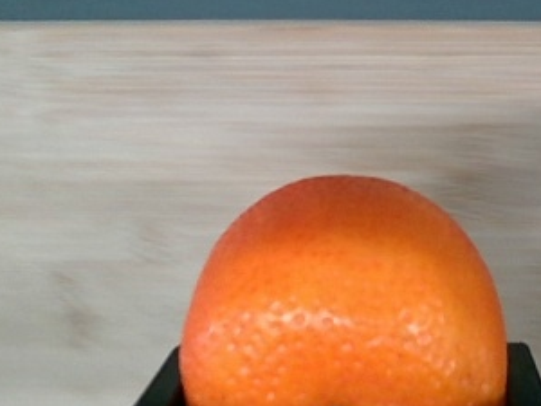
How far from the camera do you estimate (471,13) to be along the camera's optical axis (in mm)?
240

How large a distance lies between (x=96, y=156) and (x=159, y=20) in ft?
0.182

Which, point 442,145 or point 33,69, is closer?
point 442,145

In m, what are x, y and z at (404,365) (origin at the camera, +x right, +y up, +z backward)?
(0.023, -0.028, -0.122)

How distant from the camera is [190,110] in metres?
0.259

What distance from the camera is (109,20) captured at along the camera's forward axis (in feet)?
0.852

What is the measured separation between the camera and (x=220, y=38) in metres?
0.248

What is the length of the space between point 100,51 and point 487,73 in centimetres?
13.7

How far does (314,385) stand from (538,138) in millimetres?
151

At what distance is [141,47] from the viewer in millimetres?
255

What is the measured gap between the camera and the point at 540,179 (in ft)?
0.793

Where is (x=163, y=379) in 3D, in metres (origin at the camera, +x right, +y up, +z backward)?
(-0.021, -0.035, -0.149)

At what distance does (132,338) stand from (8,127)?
0.310 feet

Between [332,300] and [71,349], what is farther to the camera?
[71,349]

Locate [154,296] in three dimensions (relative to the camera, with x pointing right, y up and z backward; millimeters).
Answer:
(-44, -36, -289)

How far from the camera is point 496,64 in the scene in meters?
0.231

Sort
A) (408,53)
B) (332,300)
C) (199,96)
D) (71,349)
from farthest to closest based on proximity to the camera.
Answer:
(71,349) > (199,96) > (408,53) > (332,300)

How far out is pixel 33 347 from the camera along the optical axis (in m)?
0.309

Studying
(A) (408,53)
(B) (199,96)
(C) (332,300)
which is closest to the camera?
(C) (332,300)

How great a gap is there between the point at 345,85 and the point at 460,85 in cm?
4.1

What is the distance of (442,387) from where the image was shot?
0.123 m

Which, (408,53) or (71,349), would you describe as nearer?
(408,53)
